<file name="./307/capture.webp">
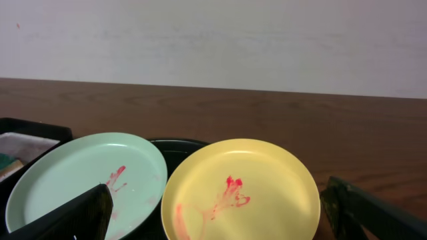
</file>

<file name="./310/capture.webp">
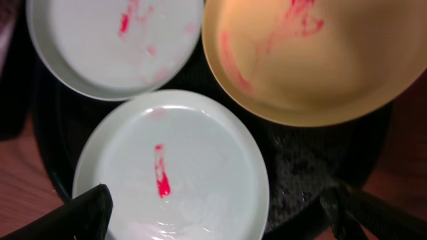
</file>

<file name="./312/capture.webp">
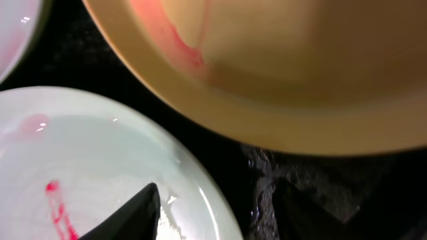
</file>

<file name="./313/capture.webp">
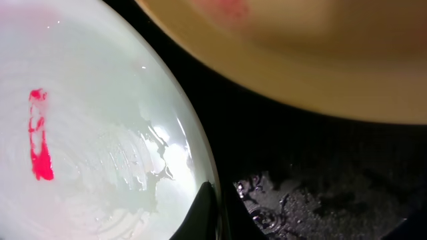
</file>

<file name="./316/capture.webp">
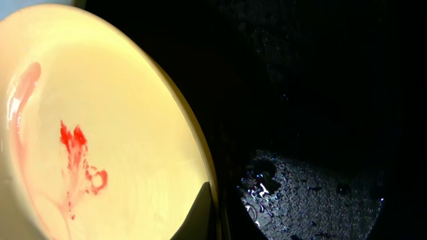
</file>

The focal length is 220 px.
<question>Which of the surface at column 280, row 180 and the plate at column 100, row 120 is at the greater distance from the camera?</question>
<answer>plate at column 100, row 120</answer>
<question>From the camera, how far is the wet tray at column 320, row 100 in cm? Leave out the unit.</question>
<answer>10.2</answer>
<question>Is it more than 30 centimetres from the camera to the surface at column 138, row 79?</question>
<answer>no</answer>
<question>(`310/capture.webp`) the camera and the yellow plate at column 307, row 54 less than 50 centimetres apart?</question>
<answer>yes</answer>
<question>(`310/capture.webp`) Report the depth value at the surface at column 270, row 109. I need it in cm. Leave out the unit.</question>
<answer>20.0</answer>
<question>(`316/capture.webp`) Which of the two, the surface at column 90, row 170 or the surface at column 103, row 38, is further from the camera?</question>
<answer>surface at column 90, row 170</answer>
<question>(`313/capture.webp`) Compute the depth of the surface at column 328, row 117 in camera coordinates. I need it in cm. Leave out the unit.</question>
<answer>8.9</answer>
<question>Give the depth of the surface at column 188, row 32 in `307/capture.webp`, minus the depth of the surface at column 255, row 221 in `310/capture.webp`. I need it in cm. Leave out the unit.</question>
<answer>36.9</answer>
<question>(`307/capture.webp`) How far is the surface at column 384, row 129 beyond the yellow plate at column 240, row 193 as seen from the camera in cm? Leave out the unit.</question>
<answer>13.9</answer>
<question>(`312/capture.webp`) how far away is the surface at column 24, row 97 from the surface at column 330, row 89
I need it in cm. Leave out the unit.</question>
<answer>14.7</answer>
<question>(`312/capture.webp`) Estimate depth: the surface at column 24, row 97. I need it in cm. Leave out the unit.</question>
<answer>10.8</answer>
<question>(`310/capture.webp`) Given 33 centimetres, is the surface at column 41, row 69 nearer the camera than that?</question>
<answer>yes</answer>
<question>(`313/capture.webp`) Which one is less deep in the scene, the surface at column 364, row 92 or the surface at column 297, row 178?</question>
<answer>surface at column 364, row 92</answer>
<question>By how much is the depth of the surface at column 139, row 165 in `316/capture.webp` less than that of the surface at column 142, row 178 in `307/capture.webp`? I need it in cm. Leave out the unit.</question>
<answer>16.4</answer>
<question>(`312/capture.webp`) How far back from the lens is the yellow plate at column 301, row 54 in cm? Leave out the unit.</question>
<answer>9.4</answer>
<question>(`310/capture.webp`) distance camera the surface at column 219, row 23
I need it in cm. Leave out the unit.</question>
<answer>21.5</answer>
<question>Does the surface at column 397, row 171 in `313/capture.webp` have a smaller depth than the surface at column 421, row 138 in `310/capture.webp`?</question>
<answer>yes</answer>
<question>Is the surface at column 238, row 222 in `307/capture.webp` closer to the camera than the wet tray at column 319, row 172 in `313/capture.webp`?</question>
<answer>no</answer>
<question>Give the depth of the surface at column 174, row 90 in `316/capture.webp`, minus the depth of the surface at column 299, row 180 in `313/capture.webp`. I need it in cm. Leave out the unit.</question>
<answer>2.4</answer>
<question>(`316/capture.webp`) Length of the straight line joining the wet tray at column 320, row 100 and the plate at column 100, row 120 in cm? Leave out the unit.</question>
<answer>13.5</answer>
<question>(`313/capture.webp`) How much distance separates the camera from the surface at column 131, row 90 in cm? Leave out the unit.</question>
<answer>9.6</answer>
